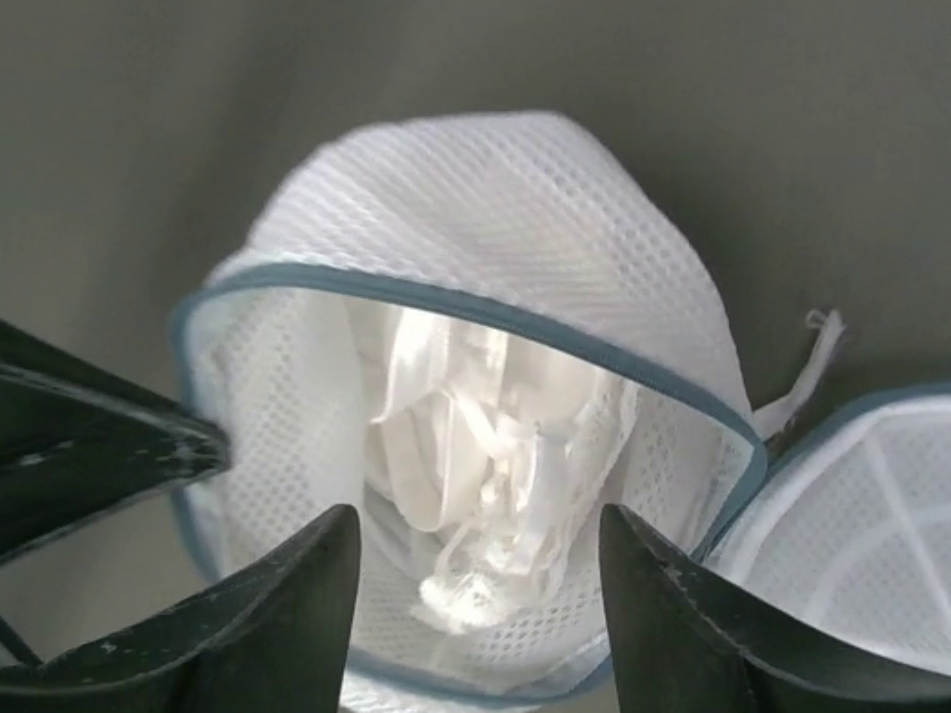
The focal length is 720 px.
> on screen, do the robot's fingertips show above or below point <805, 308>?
Below
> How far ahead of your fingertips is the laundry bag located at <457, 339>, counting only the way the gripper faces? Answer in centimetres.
Roughly 7.3 centimetres
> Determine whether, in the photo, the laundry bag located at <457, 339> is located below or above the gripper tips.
Above
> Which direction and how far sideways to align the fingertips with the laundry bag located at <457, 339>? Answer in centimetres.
Left 0.7 centimetres
